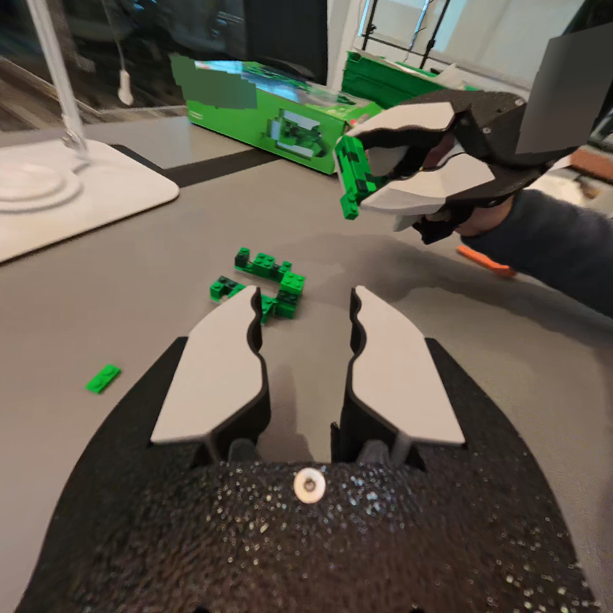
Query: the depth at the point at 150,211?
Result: Close to 26.2 centimeters.
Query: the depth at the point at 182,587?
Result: Close to 3.8 centimeters.
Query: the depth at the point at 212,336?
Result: Close to 9.2 centimeters.
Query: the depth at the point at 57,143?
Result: Close to 29.6 centimeters.
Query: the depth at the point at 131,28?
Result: Close to 194.3 centimeters.
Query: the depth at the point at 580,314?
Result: Close to 30.5 centimeters.
